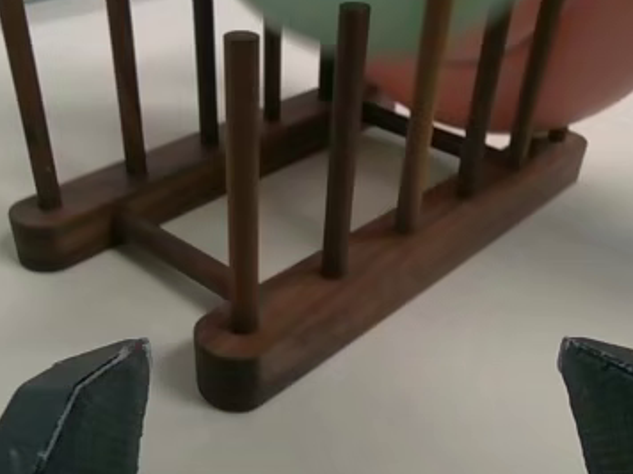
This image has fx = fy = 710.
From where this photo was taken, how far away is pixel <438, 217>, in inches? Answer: ~10in
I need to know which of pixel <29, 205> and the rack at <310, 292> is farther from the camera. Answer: Pixel <29, 205>
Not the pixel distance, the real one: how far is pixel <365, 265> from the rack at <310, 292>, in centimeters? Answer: ~2cm
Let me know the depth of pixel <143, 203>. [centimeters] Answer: ~25cm
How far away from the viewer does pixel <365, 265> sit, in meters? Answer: ~0.22m
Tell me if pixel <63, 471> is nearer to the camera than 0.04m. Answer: No
